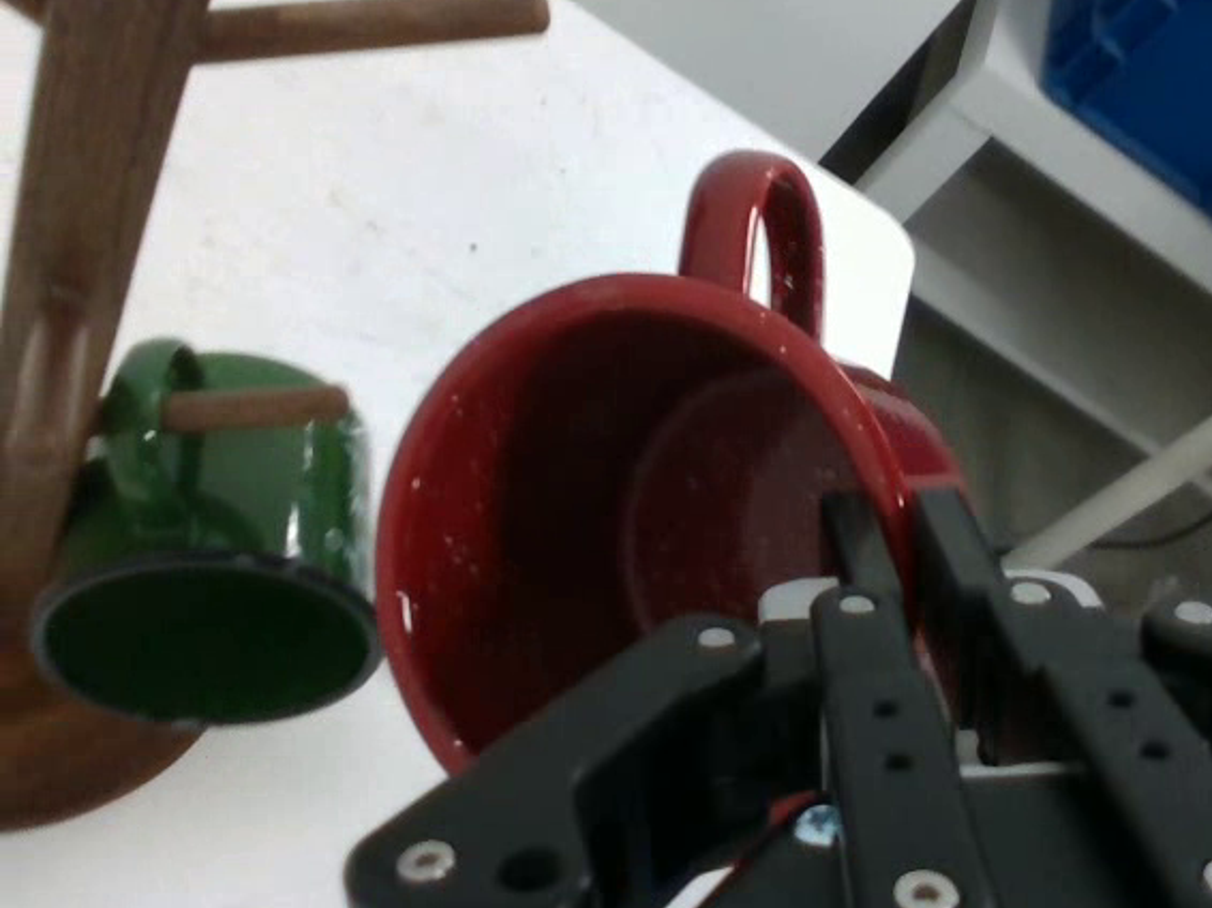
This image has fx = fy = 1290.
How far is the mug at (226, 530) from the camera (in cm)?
38.4
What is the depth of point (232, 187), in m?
0.56
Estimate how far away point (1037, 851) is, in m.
0.11
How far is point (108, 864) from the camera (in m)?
0.40
